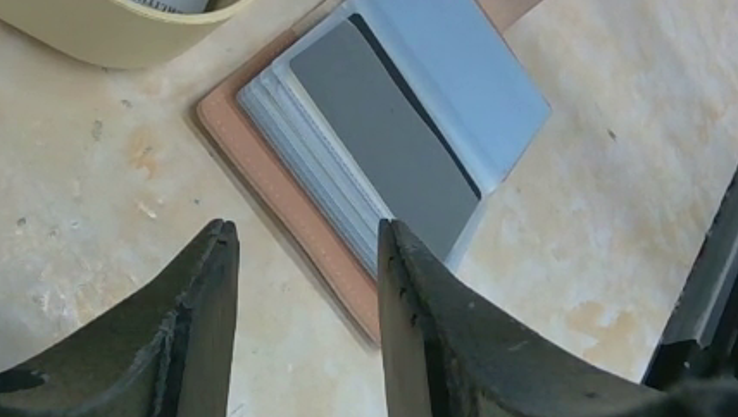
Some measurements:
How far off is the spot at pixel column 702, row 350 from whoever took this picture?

38.9 cm

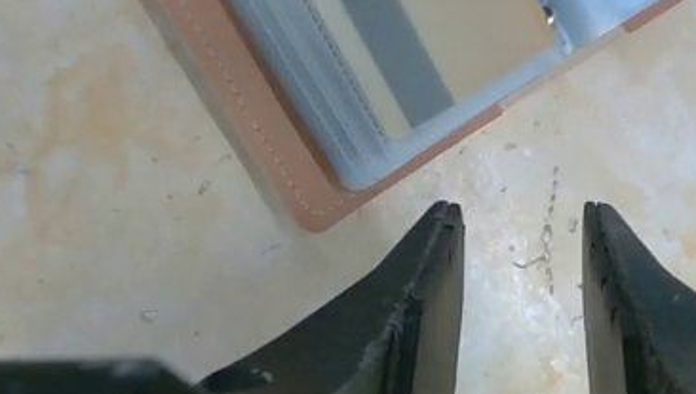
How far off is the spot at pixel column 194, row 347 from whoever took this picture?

18.9 cm

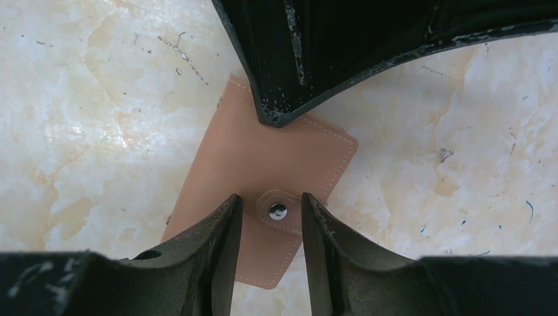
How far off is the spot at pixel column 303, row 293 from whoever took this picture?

20.7 cm

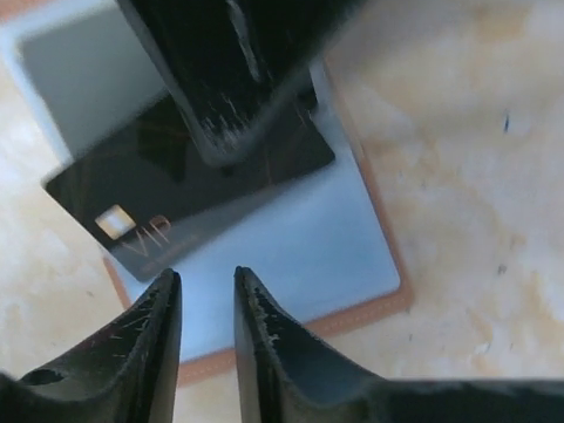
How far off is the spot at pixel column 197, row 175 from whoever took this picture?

17.4 cm

